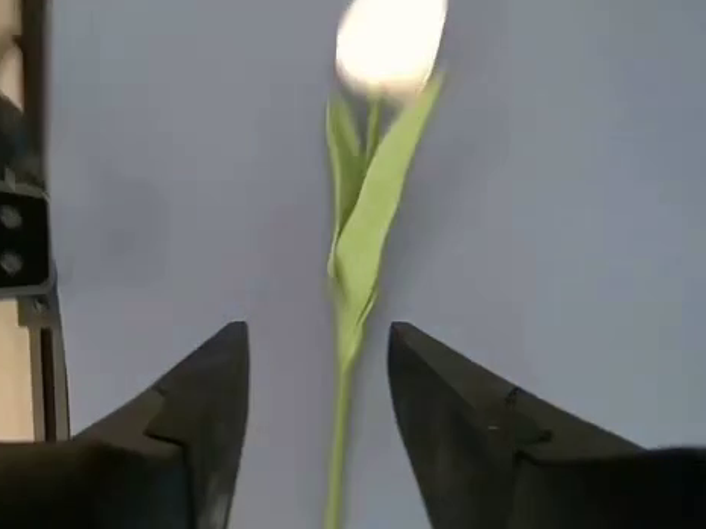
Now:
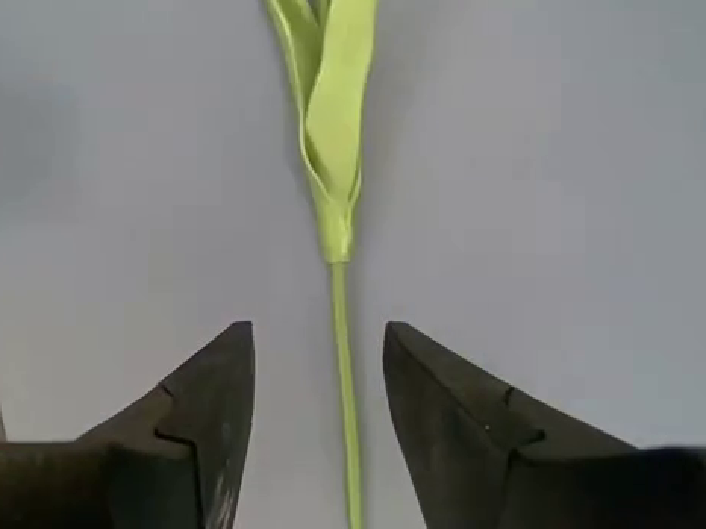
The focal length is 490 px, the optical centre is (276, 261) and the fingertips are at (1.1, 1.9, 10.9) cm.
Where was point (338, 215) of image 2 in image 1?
[350, 327]
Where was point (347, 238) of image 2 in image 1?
[355, 346]
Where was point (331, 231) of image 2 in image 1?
[342, 339]
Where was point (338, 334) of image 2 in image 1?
[337, 419]
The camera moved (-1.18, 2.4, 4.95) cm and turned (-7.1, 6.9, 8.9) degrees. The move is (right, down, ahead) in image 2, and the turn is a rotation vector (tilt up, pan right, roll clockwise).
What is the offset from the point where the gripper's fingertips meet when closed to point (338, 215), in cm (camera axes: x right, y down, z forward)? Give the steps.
In image 1: (350, 327)
Lens distortion: small
Corrected for the turn = (350, 327) rotated by (7.1, -6.9, -8.9) degrees = (295, 258)
Parallax in x = 295 - 338 = -43 px
Pixels from centre = 295 - 276 = 19 px
Depth = (focal length · move right - pixels from centre · move ahead) / parallax = (490 · (-1.18) - 19 · 4.95) / (-43) = (-578.2 - 94.05) / (-43) = -672.25 / (-43) = 15.6 cm
Right of the camera = (x - centre x) · depth / focal length = (338 - 276) · 15.6 / 490 = 2.0 cm
Down from the camera = (y - centre y) · depth / focal length = (215 - 261) · 15.6 / 490 = -1.5 cm
From the fingertips = (right, down, depth) - fingertips = (2.0, -1.5, 15.6) - (1.1, 1.9, 10.9) = (0.9, -3.4, 4.7) cm
Between the fingers? no
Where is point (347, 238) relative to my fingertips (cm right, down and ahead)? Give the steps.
In image 1: (355, 346)
Lens distortion: small
Corrected for the turn = (355, 346) rotated by (7.1, -6.9, -8.9) degrees = (302, 276)
Parallax in x = 302 - 347 = -45 px
Pixels from centre = 302 - 276 = 26 px
Depth = (focal length · move right - pixels from centre · move ahead) / parallax = (490 · (-1.18) - 26 · 4.95) / (-45) = (-578.2 - 128.7) / (-45) = -706.9 / (-45) = 15.7 cm
Right of the camera = (x - centre x) · depth / focal length = (347 - 276) · 15.7 / 490 = 2.3 cm
Down from the camera = (y - centre y) · depth / focal length = (238 - 261) · 15.7 / 490 = -0.7 cm
From the fingertips = (right, down, depth) - fingertips = (2.3, -0.7, 15.7) - (1.1, 1.9, 10.9) = (1.2, -2.6, 4.8) cm
Between the fingers? no
